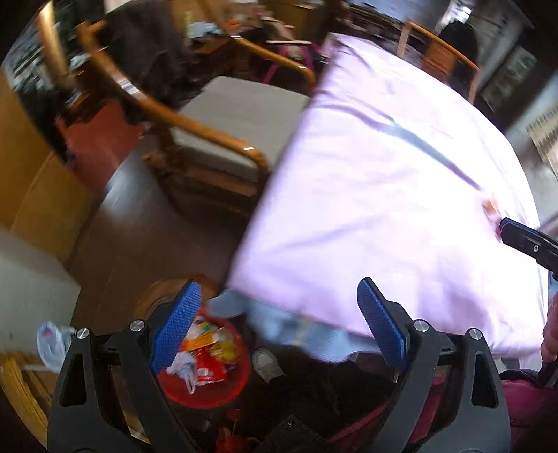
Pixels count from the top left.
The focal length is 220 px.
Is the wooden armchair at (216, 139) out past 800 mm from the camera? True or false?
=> False
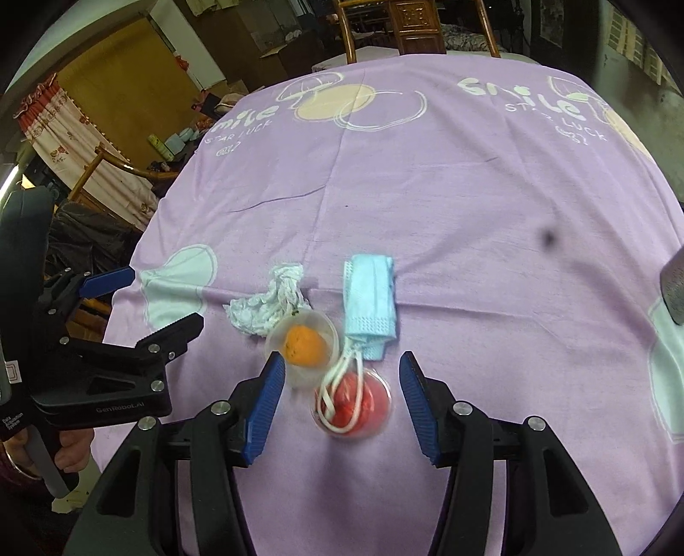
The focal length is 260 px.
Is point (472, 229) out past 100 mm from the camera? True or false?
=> True
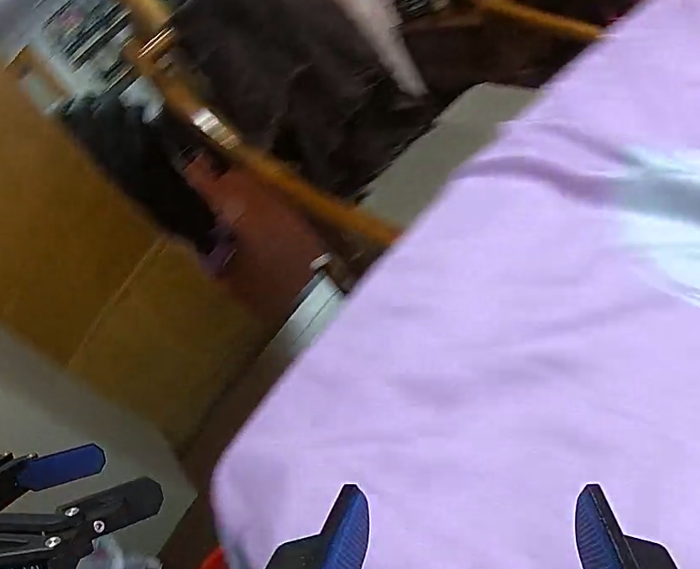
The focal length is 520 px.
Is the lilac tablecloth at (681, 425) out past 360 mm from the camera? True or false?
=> False
